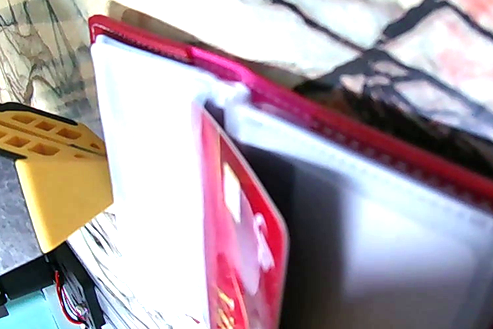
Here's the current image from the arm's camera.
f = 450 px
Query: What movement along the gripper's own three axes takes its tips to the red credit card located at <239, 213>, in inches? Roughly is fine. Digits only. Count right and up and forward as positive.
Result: (0, 1, 0)
